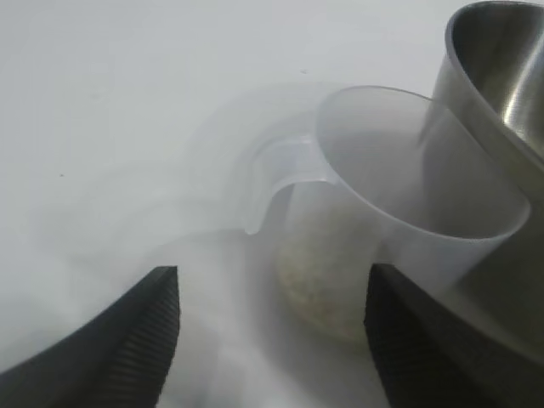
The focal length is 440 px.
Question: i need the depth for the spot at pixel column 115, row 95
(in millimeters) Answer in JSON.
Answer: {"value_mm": 262}

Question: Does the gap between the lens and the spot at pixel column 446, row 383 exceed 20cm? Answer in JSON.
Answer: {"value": false}

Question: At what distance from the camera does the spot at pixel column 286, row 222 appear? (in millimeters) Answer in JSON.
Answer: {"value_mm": 224}

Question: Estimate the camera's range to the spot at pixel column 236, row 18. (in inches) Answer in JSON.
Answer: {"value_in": 14.5}

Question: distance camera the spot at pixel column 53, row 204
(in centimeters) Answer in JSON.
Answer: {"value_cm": 19.9}

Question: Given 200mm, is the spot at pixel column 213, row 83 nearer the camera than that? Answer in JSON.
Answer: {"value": false}

